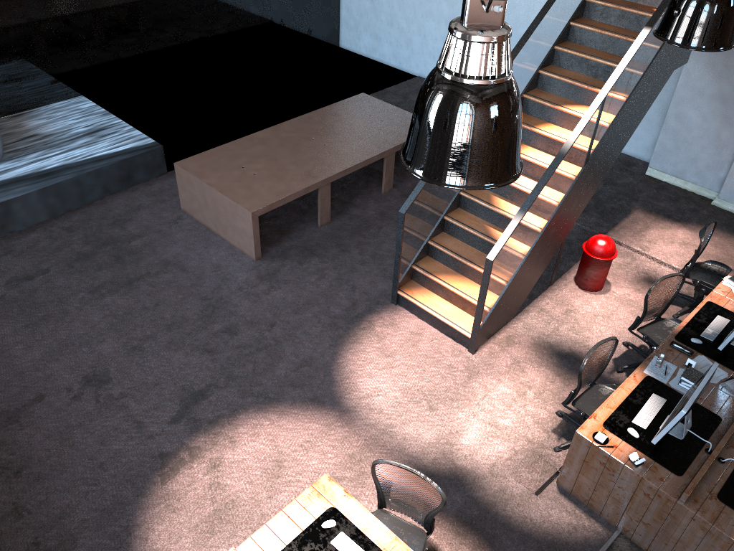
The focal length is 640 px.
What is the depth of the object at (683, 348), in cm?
604.7
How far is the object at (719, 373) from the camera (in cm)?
586.2
